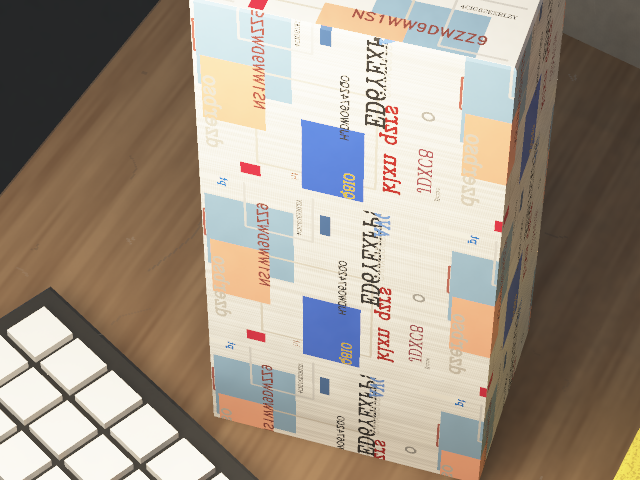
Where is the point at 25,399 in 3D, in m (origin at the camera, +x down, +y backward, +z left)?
(0.053, -0.723, 0.098)

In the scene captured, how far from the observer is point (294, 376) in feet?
2.32

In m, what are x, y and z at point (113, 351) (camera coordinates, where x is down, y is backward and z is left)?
(0.038, -0.741, 0.071)

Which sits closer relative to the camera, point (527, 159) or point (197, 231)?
point (527, 159)

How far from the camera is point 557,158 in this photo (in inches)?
32.35

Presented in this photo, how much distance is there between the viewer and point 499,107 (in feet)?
1.94

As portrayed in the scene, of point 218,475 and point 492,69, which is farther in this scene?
point 218,475

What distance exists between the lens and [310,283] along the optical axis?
26.42 inches

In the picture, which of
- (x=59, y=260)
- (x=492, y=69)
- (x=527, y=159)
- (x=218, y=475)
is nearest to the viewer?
(x=492, y=69)

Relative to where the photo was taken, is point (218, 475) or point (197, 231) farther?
point (197, 231)

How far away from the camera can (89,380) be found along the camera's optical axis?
0.73m

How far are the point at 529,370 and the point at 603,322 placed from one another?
0.115 feet

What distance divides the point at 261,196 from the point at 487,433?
124mm

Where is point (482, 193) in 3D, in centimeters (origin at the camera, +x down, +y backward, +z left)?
(-1.3, -61.8, -4.6)

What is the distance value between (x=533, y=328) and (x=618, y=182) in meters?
0.08

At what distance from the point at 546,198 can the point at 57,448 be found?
0.702 ft

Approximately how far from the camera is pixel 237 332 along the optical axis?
70.1cm

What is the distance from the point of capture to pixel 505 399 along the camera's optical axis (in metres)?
0.74

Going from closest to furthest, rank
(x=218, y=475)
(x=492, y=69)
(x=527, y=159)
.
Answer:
(x=492, y=69) < (x=527, y=159) < (x=218, y=475)

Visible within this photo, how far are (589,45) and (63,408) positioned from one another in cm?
27.5

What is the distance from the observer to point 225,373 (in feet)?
2.36

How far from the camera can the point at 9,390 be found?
2.381 ft

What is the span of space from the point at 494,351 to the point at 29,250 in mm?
198
